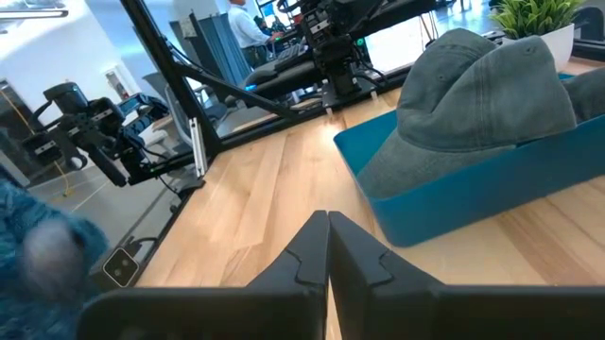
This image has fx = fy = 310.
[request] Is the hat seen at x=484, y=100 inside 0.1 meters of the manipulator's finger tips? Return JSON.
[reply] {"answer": false}
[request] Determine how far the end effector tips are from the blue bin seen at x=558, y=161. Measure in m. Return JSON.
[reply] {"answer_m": 0.27}
